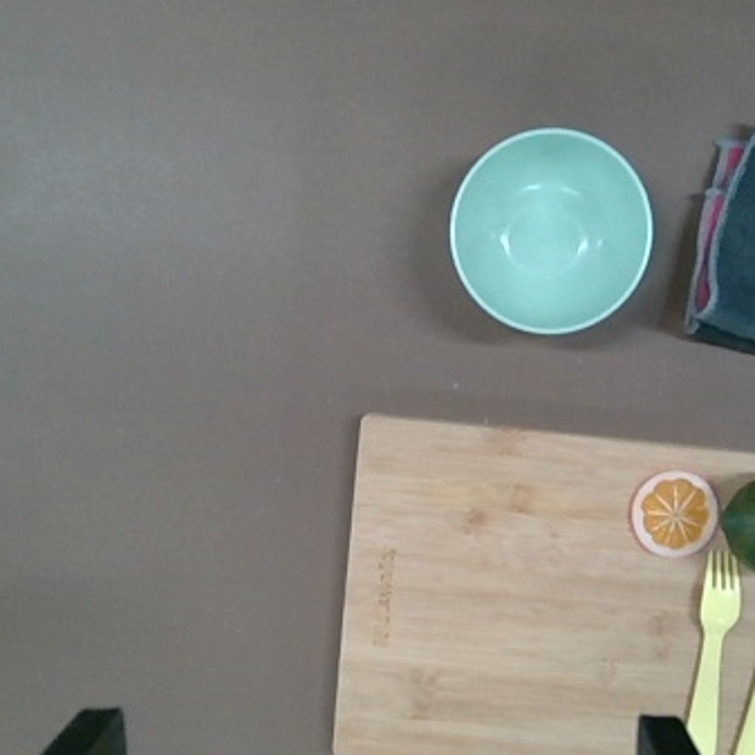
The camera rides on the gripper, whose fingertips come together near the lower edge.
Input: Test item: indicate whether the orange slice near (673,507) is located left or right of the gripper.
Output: Right
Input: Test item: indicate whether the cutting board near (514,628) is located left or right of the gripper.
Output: Right
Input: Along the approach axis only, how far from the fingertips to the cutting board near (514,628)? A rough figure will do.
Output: 41 centimeters
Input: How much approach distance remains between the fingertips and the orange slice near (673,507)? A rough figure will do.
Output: 40 centimeters
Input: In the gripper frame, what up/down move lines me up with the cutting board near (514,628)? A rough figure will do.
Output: 13 centimeters down
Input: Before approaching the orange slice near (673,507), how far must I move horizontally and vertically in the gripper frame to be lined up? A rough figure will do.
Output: 16 centimeters right; 4 centimeters down
